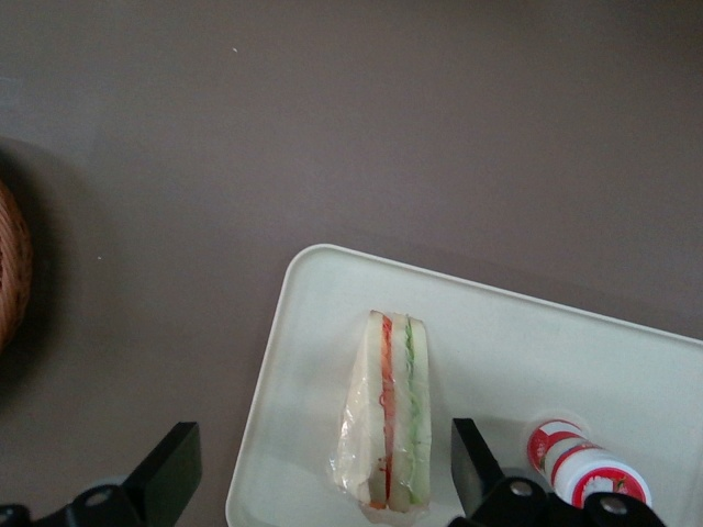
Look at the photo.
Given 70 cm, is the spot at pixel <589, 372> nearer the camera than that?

yes

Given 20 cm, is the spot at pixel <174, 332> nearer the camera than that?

no

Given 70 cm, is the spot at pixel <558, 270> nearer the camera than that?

yes

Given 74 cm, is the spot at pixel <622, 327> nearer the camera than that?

yes

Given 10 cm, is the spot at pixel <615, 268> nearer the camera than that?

no

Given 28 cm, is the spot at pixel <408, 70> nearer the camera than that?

no

